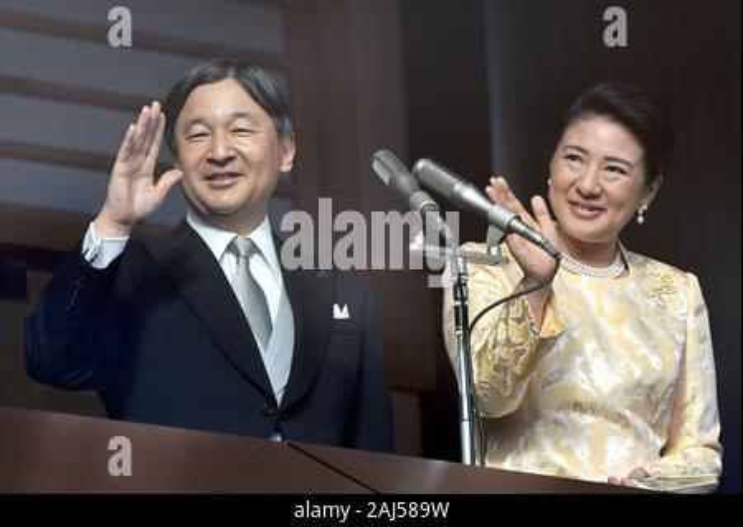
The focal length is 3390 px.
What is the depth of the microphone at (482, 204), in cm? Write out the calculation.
Edge pixels: (414, 164), (557, 252)
True size across the view ~ 29.7 cm
Apparent size = sqrt((557 - 414)**2 + (252 - 164)**2) = 168 px
Depth = focal length * true size / apparent size = 3390 * 29.7 / 168 = 599.3 cm
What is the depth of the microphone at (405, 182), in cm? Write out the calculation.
Edge pixels: (378, 149), (436, 212)
True size across the view ~ 15.9 cm
Apparent size = sqrt((436 - 378)**2 + (212 - 149)**2) = 86 px
Depth = focal length * true size / apparent size = 3390 * 15.9 / 86 = 626.8 cm
